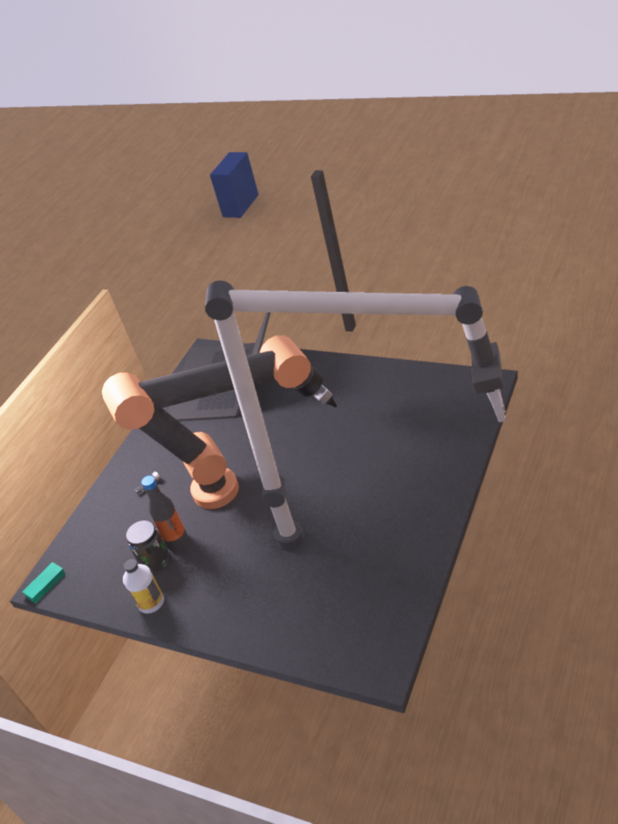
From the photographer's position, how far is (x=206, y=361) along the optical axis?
272.8 centimetres

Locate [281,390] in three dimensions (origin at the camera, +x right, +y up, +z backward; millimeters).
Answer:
(-81, 62, -2573)

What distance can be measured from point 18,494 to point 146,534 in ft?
2.226

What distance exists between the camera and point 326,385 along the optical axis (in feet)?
8.359

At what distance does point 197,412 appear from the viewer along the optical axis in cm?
256.1

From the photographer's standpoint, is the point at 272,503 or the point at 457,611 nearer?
the point at 272,503

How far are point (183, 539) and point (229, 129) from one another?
4627 mm

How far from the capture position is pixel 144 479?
2.080 metres

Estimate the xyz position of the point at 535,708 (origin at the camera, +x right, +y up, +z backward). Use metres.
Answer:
(0.694, -0.908, -2.708)

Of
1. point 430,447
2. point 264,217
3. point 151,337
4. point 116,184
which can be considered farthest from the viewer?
point 116,184

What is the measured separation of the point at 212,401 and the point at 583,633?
1.415 metres

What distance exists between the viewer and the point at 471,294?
1.718 meters

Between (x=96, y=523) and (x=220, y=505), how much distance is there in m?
0.342

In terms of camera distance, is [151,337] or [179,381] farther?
[151,337]

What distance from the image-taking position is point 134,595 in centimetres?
203.7

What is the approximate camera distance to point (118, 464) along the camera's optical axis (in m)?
2.485

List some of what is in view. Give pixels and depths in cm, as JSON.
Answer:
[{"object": "jar", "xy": [147, 545], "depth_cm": 210.8}, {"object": "bottle", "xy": [142, 587], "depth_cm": 202.2}]

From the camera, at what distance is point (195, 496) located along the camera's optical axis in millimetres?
2285
